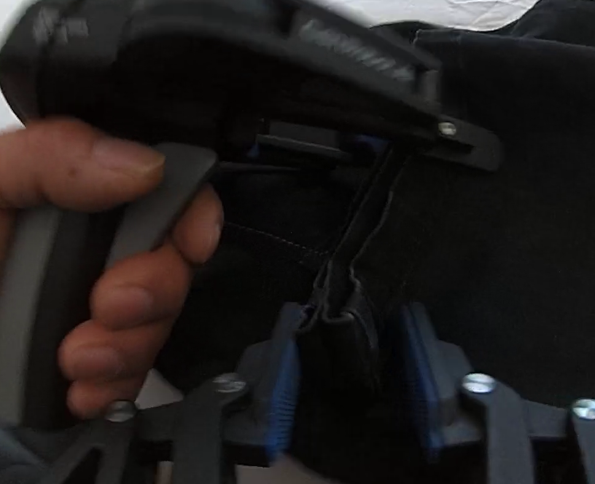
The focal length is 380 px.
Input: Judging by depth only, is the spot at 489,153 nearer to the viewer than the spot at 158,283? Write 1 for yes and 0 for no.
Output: 0
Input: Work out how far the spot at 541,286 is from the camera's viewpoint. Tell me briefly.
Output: Estimated at 11.7 cm.
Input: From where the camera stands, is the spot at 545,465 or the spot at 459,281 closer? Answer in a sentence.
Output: I'd say the spot at 545,465.
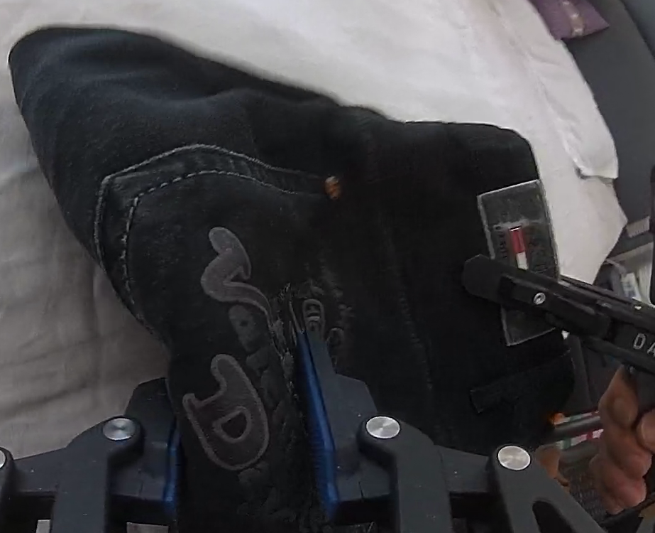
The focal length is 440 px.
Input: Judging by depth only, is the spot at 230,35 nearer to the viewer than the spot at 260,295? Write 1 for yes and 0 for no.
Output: 0
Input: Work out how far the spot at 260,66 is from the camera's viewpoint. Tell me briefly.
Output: Estimated at 25.5 cm.
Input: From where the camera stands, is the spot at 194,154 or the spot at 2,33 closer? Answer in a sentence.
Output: I'd say the spot at 194,154.
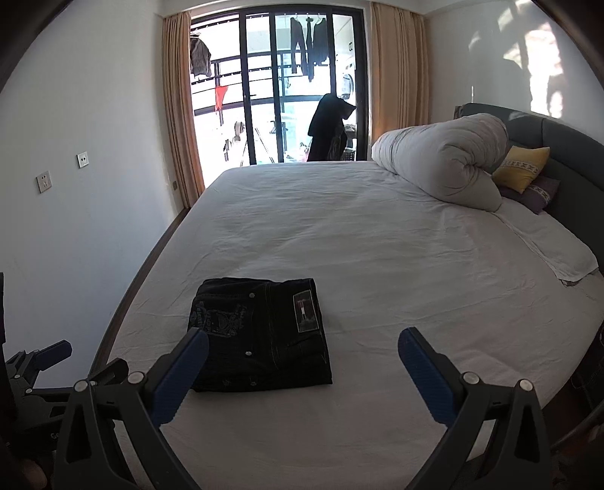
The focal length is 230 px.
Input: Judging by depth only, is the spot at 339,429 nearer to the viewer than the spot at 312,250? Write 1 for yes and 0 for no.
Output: 1
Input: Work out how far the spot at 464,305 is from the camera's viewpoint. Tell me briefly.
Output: Estimated at 44.3 cm.
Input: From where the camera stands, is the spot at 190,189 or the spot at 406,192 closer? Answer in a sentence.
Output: I'd say the spot at 406,192.
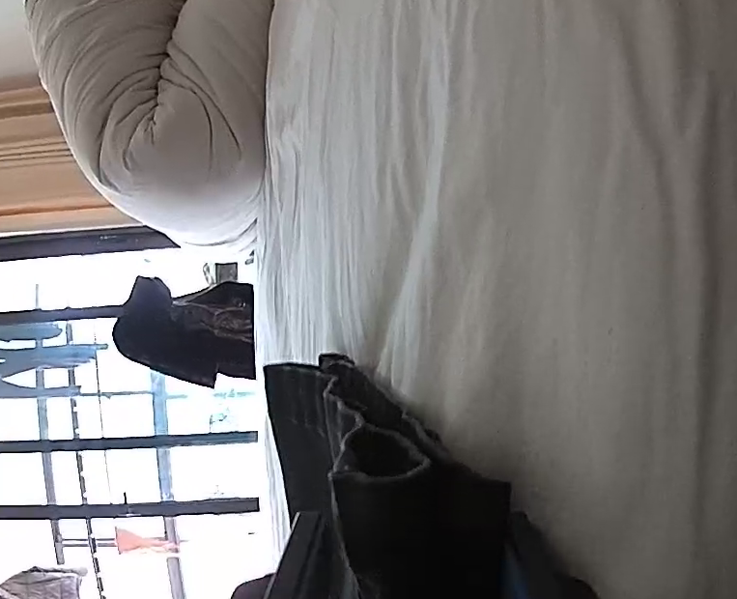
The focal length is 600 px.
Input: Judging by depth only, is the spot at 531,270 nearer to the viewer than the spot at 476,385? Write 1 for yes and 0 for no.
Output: 1
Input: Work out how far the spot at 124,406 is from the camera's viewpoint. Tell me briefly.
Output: Estimated at 275.4 cm.
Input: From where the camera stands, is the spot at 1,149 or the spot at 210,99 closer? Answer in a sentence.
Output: I'd say the spot at 210,99.
